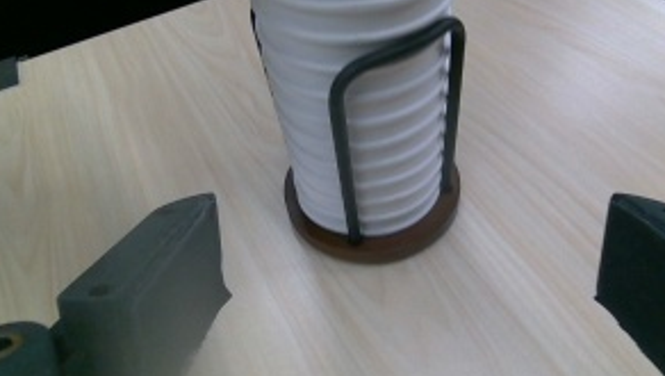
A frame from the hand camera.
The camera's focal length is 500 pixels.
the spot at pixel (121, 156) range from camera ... 365 millimetres.
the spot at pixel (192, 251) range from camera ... 84 millimetres.
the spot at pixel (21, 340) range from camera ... 64 millimetres.
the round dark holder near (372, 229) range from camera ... 268 millimetres.
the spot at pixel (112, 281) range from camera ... 69 millimetres.
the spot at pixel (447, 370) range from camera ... 234 millimetres.
